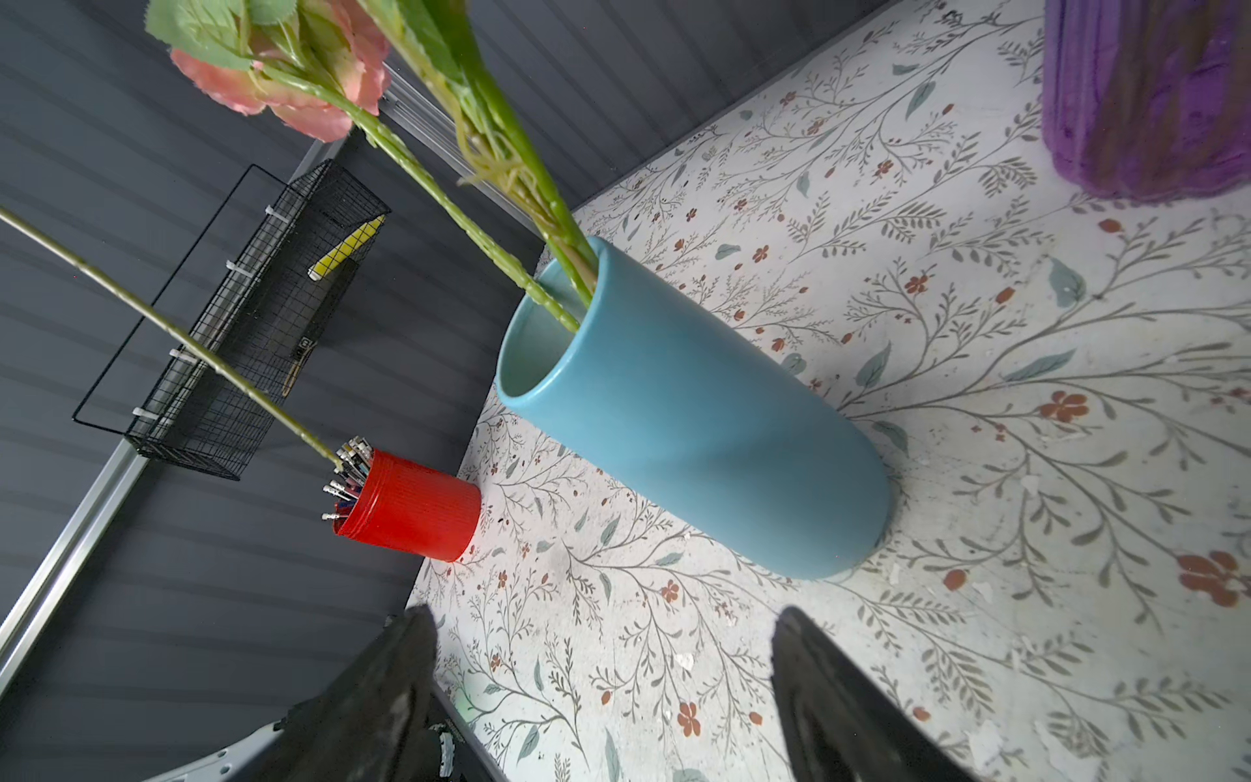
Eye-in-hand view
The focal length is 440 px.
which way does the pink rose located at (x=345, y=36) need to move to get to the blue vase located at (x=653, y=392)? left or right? right
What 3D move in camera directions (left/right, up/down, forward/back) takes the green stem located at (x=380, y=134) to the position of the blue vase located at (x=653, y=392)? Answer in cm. right by 10.6 cm, down by 9.6 cm, back by 2.0 cm
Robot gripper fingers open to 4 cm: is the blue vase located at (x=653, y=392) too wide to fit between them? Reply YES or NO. YES
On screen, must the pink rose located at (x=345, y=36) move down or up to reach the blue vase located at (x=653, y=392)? down
